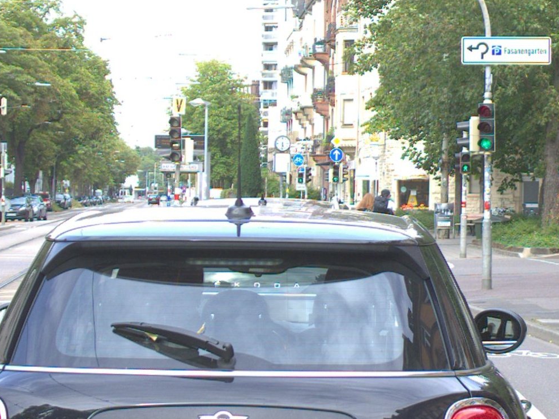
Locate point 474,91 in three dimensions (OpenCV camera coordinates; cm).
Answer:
(549, -329, 5447)

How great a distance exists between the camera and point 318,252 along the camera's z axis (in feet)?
16.1

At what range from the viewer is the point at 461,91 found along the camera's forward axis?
52.4 m

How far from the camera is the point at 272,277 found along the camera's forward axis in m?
5.06

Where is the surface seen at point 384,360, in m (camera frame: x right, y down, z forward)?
(0.26, 0.37, 4.81)

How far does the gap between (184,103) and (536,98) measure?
12.0 metres

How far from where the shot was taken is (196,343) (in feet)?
17.6

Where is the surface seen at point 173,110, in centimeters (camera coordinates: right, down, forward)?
(-252, -235, 4607)

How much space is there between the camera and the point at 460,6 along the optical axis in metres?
53.2

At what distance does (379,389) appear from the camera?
15.4ft

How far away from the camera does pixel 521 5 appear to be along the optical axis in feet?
169

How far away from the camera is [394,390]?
15.4 feet

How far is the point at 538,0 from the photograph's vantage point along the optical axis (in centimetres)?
5188
